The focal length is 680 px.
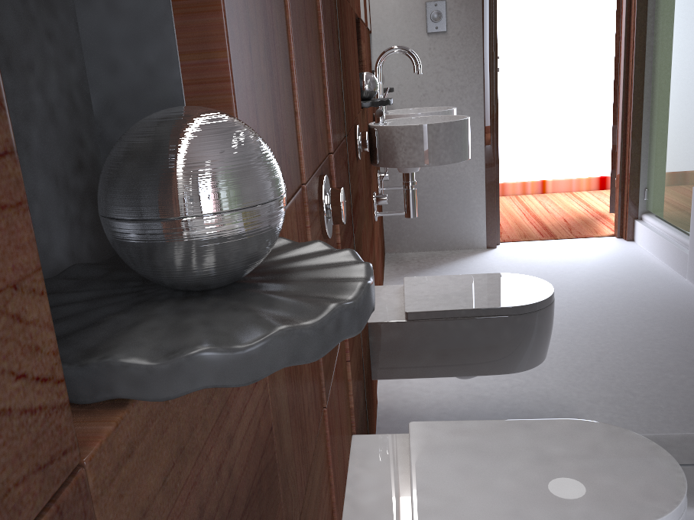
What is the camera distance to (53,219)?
0.47 m

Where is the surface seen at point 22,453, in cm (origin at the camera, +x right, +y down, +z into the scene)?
(-10, 6, 22)

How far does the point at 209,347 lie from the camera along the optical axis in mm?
298

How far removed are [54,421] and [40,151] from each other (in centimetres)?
28

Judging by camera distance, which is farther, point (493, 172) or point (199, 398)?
point (493, 172)

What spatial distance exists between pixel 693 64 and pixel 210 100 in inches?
46.6

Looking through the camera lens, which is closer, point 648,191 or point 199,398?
point 199,398

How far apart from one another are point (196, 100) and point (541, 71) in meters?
1.03

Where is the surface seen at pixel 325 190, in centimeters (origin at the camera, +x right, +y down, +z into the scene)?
(-3, -10, 101)

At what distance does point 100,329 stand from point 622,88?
1.31m

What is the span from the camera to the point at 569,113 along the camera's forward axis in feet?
4.62

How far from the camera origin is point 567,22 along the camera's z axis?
4.46ft

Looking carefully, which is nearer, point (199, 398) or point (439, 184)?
point (199, 398)

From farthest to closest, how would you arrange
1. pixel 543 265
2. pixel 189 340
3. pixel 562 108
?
pixel 543 265, pixel 562 108, pixel 189 340

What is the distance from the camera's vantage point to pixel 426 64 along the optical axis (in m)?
1.40

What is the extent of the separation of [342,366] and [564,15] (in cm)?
82

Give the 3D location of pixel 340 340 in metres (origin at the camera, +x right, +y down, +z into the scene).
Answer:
(0.00, 0.04, 0.34)

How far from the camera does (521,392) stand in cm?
159

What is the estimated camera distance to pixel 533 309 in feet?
5.01

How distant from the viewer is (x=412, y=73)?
1407 mm

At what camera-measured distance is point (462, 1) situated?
1.36m

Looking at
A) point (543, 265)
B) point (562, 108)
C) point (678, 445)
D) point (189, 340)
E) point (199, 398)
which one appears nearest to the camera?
point (189, 340)

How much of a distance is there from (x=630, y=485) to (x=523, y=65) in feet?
2.69
